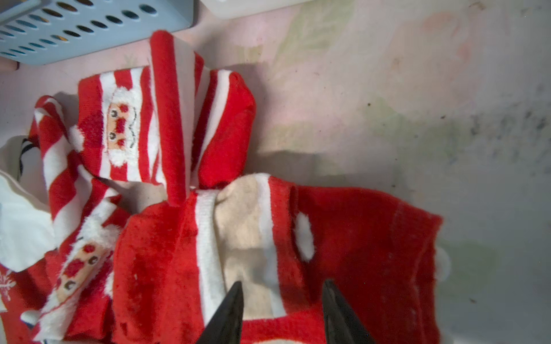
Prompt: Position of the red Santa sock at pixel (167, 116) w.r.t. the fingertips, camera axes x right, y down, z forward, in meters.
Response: (-0.057, -0.080, 0.004)

